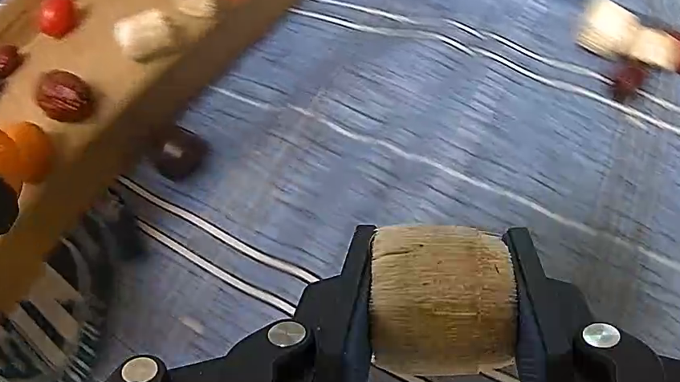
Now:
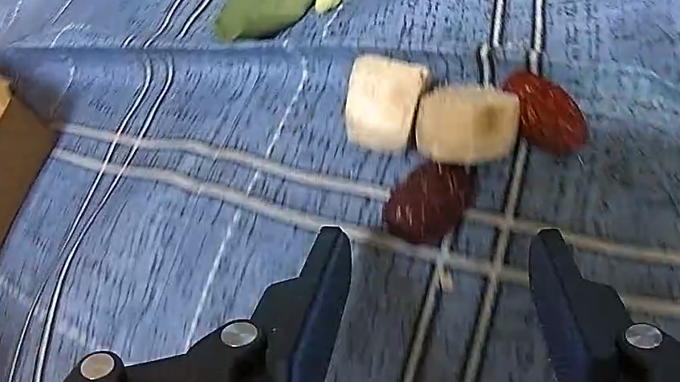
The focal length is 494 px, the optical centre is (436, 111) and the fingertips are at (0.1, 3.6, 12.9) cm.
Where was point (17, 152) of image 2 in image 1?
out of view
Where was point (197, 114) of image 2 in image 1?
[457, 10]
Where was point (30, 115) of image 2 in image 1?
out of view
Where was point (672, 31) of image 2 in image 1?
out of view
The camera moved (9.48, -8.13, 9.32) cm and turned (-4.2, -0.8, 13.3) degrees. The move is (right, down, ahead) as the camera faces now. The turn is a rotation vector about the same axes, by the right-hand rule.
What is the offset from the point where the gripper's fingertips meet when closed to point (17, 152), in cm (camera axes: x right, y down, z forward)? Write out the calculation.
Same point in image 1: out of view, so can't triangulate
Depth by eye ≈ 17.3 cm
Right of the camera ≈ -20.2 cm
Down from the camera ≈ 2.0 cm
From the fingertips = (right, down, depth) − fingertips = (-20.2, 2.0, 17.3) − (0.1, 3.6, 12.9) = (-20.3, -1.6, 4.4) cm
Would the fingertips close on that exact spot? no
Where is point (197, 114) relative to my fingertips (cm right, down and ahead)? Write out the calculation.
Same point in image 1: (457, 10)
Lens distortion: too large to triangulate
Depth by eye ≈ 18.3 cm
Right of the camera ≈ -9.6 cm
Down from the camera ≈ 0.1 cm
From the fingertips = (right, down, depth) − fingertips = (-9.6, 0.1, 18.3) − (0.1, 3.6, 12.9) = (-9.7, -3.5, 5.4) cm
Would the fingertips close on that exact spot? no
